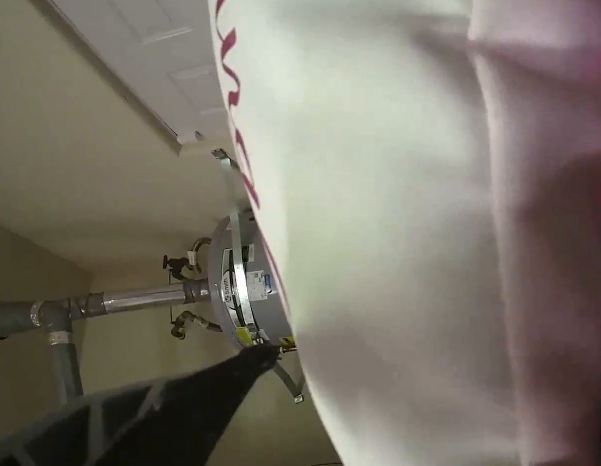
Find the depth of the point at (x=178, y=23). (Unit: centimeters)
It's roughly 142.5 centimeters from the lens.
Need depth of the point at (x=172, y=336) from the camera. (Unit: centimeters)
The depth is 259.7 centimeters.
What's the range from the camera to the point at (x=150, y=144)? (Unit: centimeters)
Maybe 192.0 centimeters.
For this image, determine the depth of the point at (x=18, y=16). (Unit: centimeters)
Estimated at 135.5 centimeters.
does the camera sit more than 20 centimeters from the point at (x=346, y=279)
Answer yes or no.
no
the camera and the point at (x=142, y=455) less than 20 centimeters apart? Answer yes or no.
yes
